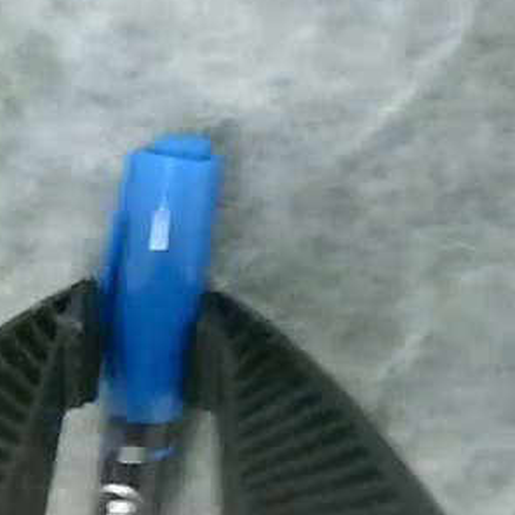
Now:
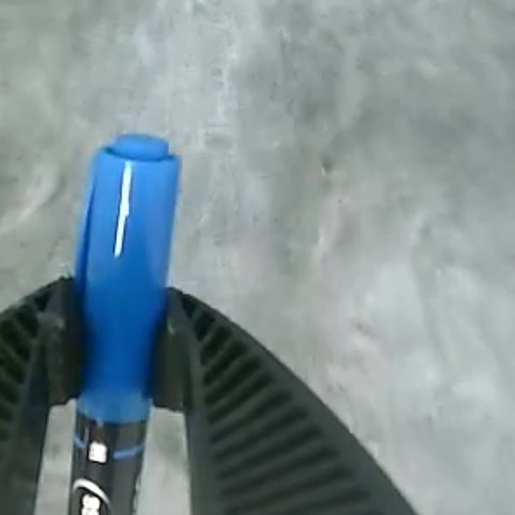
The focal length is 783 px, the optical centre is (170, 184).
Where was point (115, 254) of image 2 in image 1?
moved
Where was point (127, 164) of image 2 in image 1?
moved
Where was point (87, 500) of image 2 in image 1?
moved
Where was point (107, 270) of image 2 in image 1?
moved
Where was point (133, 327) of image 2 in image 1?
moved
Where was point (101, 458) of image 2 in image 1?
moved
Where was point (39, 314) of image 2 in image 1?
on the gripper
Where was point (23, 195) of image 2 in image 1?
out of view
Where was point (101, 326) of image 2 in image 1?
moved
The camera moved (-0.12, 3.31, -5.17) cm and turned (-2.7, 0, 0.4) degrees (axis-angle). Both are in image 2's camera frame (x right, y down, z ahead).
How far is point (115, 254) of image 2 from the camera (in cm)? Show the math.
In image 1: it moved, so can't triangulate
Depth ≈ 12.4 cm
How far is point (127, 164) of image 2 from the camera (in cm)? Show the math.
In image 1: it moved, so can't triangulate
Depth ≈ 12.2 cm
